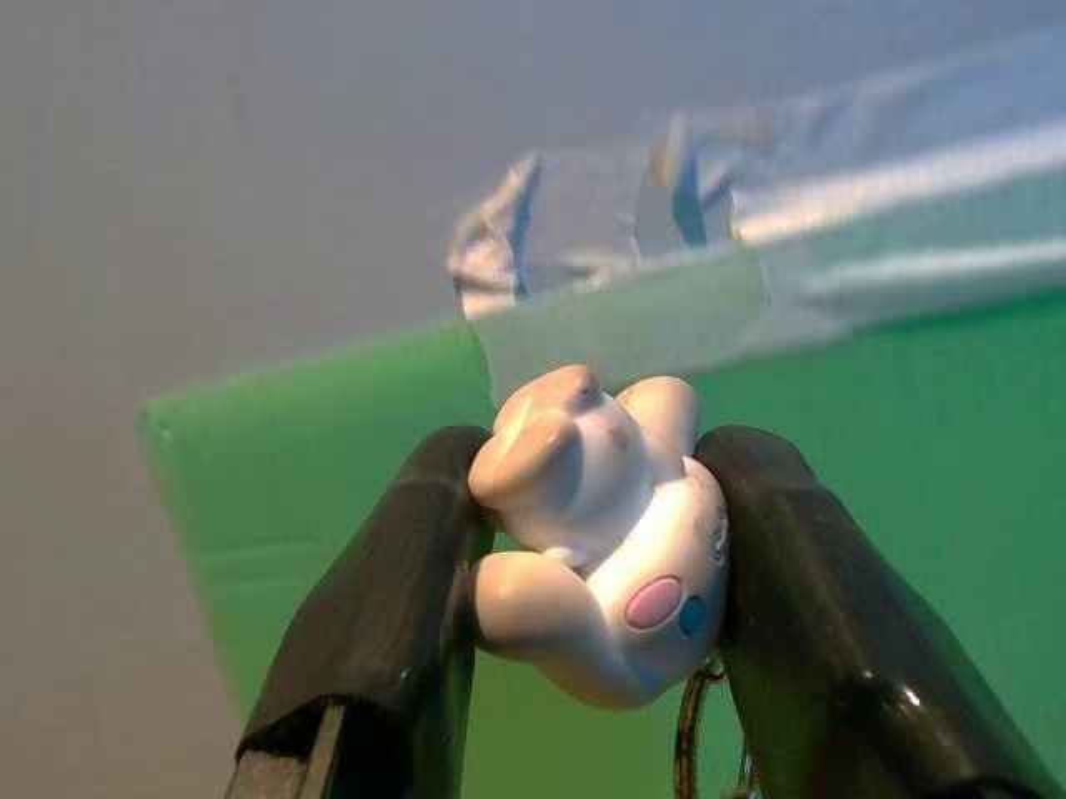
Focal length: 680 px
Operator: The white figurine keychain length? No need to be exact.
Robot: 0.04 m
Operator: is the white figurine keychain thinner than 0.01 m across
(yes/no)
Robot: no
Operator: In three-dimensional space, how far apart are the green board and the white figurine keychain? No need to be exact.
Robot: 0.10 m
